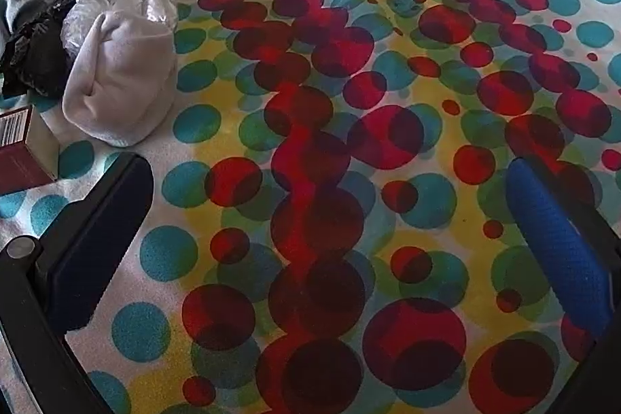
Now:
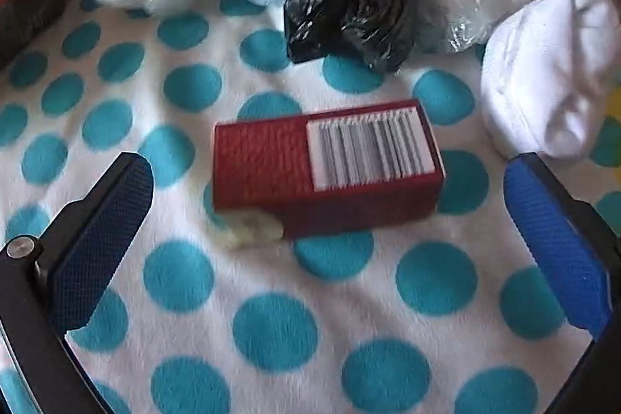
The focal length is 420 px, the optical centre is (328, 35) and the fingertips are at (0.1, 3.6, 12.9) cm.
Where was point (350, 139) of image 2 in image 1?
out of view
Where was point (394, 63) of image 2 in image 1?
[55, 90]
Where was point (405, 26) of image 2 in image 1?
[43, 64]
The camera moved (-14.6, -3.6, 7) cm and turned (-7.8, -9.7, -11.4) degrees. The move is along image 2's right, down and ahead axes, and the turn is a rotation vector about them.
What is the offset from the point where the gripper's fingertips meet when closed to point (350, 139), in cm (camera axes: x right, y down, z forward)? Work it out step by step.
Match in image 1: out of view, so can't triangulate
Depth ≈ 11.4 cm
Right of the camera = (x - centre x) · depth / focal length = (350 - 328) · 11.4 / 420 = 0.6 cm
Down from the camera = (y - centre y) · depth / focal length = (139 - 35) · 11.4 / 420 = 2.8 cm
From the fingertips = (right, down, depth) - fingertips = (0.6, 2.8, 11.4) - (0.1, 3.6, 12.9) = (0.5, -0.8, -1.5) cm
Would the fingertips close on that exact spot? maybe
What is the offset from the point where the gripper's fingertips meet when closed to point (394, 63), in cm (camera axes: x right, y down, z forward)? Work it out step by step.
Match in image 1: (55, 90)
Lens distortion: too large to triangulate
Depth ≈ 14.7 cm
Right of the camera = (x - centre x) · depth / focal length = (394 - 328) · 14.7 / 420 = 2.3 cm
Down from the camera = (y - centre y) · depth / focal length = (63 - 35) · 14.7 / 420 = 1.0 cm
From the fingertips = (right, down, depth) - fingertips = (2.3, 1.0, 14.7) - (0.1, 3.6, 12.9) = (2.2, -2.6, 1.8) cm
Would the fingertips close on that exact spot? no
